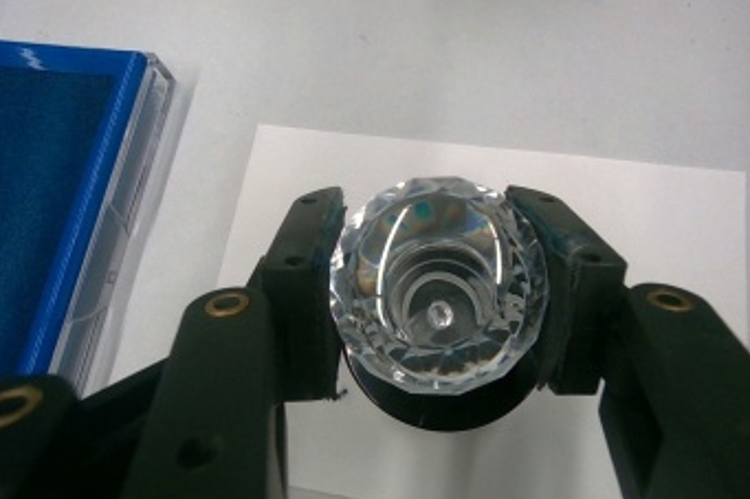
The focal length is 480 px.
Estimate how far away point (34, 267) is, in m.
0.134
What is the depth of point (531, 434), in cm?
12.5
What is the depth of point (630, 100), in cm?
14.6
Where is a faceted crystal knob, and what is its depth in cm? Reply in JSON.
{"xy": [436, 284], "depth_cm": 9.0}
